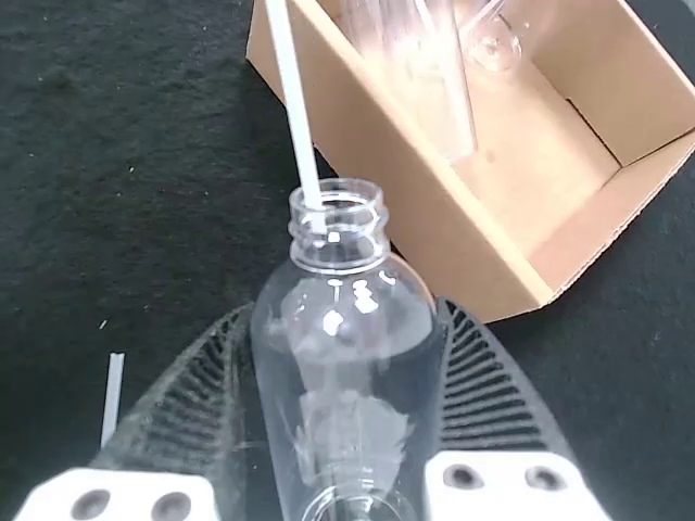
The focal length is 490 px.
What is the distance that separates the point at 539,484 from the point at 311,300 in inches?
2.13

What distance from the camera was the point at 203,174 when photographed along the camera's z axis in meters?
0.20

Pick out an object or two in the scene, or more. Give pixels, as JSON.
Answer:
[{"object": "clear round plastic bottle", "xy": [348, 357]}]

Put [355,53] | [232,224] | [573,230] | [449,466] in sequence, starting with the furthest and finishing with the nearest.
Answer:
[573,230] → [232,224] → [355,53] → [449,466]

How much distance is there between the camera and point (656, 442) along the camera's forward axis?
0.22m

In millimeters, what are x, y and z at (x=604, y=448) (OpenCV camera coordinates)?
(111, 82, 210)

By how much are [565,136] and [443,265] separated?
0.12 metres

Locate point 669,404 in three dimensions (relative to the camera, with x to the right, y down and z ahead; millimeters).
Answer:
(151, 69, 227)

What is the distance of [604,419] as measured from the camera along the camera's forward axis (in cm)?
21.4

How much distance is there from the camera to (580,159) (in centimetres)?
25.9

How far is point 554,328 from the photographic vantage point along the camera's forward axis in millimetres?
221

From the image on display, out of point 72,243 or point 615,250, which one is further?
point 615,250

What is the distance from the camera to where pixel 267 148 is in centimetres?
20.8

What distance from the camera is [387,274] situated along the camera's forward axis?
109 millimetres

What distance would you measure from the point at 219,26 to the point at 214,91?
34 mm

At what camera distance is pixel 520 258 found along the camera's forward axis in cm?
16.3

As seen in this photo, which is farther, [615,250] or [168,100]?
[615,250]

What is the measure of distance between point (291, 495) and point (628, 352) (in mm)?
184
